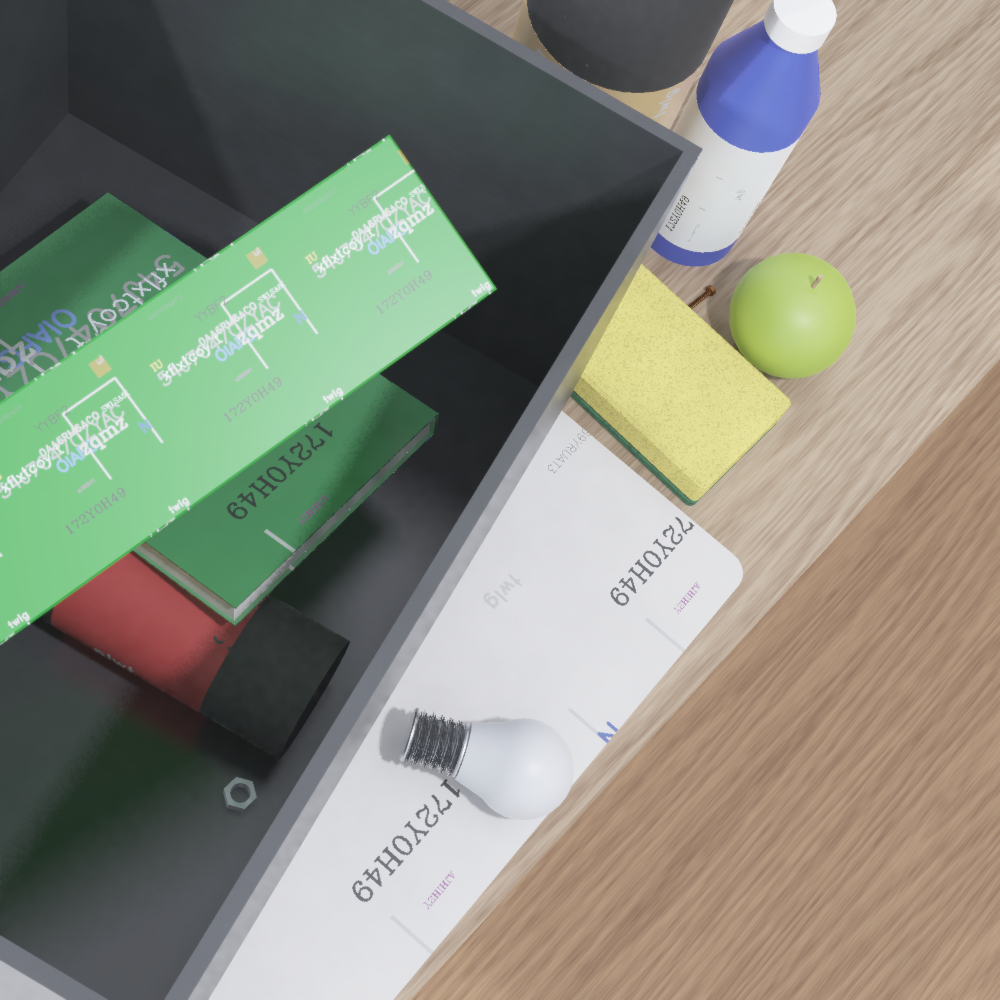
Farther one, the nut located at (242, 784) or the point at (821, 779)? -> The point at (821, 779) is farther.
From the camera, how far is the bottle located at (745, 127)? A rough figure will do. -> Close to 86 cm.
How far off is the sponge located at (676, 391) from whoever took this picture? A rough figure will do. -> 90 cm, roughly.
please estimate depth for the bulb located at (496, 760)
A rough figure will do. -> The depth is 79 cm.
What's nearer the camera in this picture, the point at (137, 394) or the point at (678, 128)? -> The point at (137, 394) is closest.
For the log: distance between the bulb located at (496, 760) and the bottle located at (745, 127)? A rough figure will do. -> approx 32 cm
